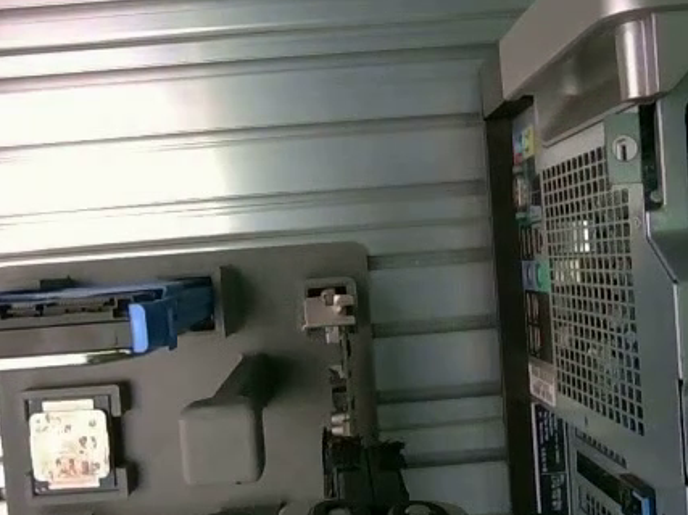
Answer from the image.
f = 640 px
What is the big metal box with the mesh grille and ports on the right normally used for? Housing computer parts
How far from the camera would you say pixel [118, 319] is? It's about 8 in away.
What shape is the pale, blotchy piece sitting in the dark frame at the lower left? It is roughly square.
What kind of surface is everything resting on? A silvery metal surface with long parallel grooves.
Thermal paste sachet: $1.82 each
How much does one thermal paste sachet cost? $1.82
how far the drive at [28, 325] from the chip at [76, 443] Approximately 6 in.
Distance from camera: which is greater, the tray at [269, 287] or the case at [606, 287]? Looks like the tray.
